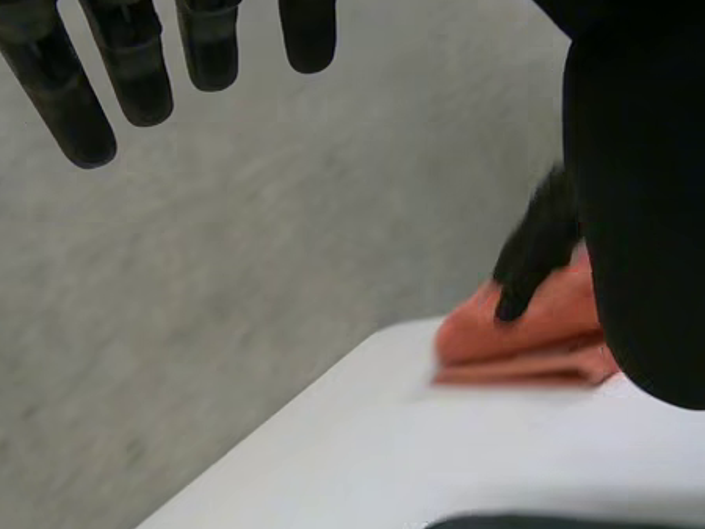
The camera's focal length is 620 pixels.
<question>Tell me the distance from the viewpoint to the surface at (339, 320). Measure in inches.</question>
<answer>36.7 in.</answer>
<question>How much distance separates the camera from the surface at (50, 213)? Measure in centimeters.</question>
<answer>65.3 cm.</answer>
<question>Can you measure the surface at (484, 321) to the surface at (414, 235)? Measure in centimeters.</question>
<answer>49.0 cm.</answer>
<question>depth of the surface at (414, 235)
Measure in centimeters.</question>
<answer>110.6 cm.</answer>
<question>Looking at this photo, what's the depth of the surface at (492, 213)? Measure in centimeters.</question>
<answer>131.0 cm.</answer>
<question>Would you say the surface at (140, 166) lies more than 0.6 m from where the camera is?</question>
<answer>Yes.</answer>
